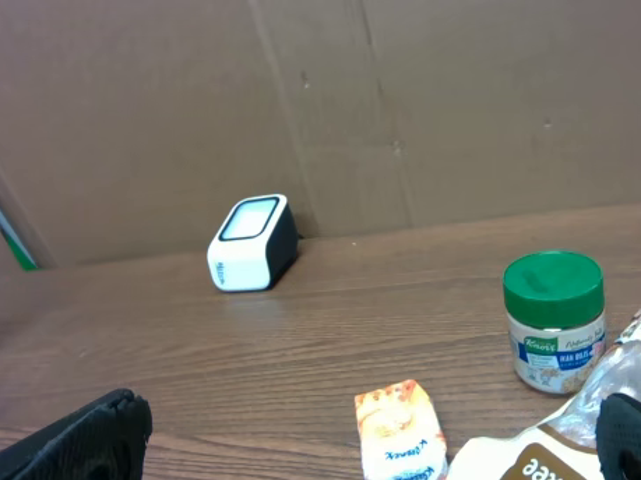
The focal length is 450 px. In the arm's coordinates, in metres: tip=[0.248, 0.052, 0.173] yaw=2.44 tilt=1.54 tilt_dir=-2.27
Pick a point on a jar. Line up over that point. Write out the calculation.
Jar: pixel (552, 320)
Spot straight below the gripper: below the picture
Error right in the picture ≈ 0.085 m
Error up in the picture ≈ 0.174 m
Picture right, in the arm's axes = (cos(yaw), sin(yaw)) = (cos(2.44), sin(2.44)) = (-0.764, 0.645)
Picture up, in the arm's axes = (-sin(yaw), cos(yaw)) = (-0.645, -0.764)
Move = error right × picture right + error up × picture up = 0.085 × (-0.764, 0.645) + 0.174 × (-0.645, -0.764) = (-0.177, -0.078) m
Target = tip + move = (0.248, 0.052) + (-0.177, -0.078) = (0.071, -0.026) m
Distance to move = √((-0.177)² + (-0.078)²) = 0.193 m
Already lined up (within 0.02 m)? 0.193 ≥ 0.02, so no
